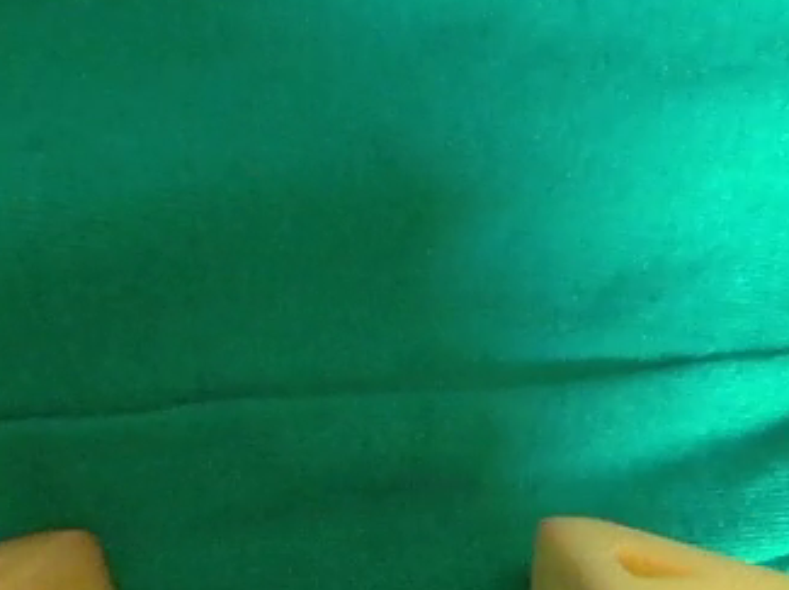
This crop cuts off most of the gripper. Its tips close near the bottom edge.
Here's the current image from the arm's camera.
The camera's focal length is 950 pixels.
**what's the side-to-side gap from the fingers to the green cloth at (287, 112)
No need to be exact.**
left by 2 millimetres

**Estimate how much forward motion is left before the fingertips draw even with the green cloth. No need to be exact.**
16 millimetres

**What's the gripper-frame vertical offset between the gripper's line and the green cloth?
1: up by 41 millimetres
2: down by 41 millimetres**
1

